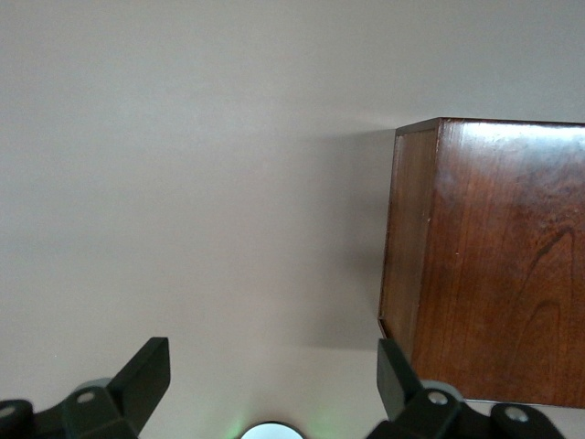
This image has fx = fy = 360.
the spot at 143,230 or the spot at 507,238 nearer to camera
the spot at 507,238

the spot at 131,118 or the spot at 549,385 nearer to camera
the spot at 549,385

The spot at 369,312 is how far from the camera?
around 654 millimeters

